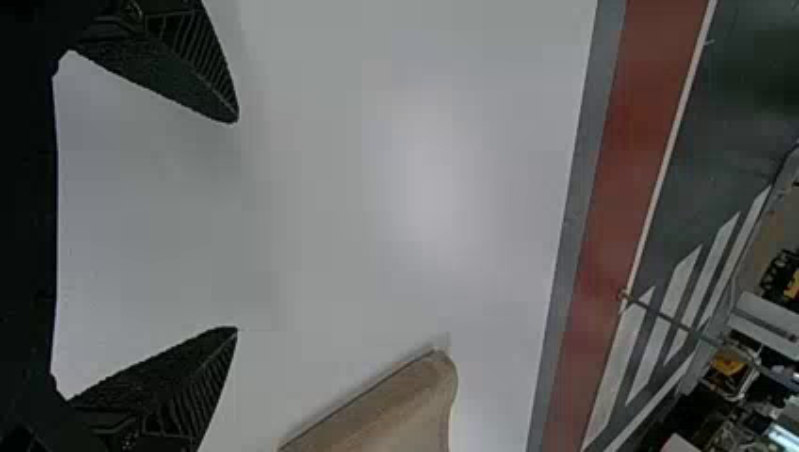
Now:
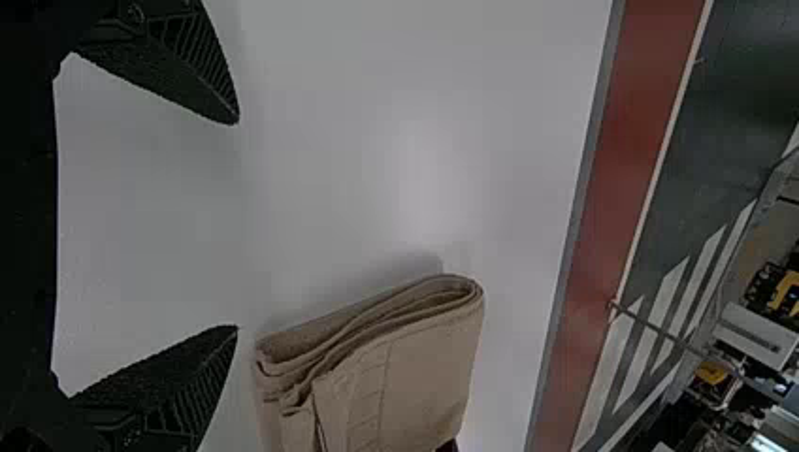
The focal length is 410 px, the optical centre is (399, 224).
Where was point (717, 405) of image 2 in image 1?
[732, 396]
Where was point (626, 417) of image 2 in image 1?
[639, 409]
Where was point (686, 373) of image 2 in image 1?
[701, 364]
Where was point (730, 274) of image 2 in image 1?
[744, 262]
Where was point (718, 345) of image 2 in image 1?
[734, 335]
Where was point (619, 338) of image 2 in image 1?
[630, 329]
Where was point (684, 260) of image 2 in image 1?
[697, 250]
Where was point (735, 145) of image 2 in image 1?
[748, 131]
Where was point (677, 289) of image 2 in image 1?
[690, 278]
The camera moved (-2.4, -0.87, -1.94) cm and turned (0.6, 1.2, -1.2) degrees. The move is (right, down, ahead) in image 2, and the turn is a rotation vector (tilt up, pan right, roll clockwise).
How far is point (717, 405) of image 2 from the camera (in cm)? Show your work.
Match in image 1: (732, 396)
Lens distortion: small
Corrected for the turn = (732, 396) rotated by (-0.6, -1.2, 1.2) degrees = (716, 405)
Shift in x = 716 - 717 = -1 px, too small to triangulate
Depth by eye: about 671.4 cm
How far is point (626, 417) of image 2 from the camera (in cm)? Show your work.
Match in image 1: (639, 409)
Lens distortion: small
Corrected for the turn = (639, 409) rotated by (-0.6, -1.2, 1.2) degrees = (625, 417)
Shift in x = 625 - 626 = -1 px, too small to triangulate
Depth by eye: about 541.7 cm
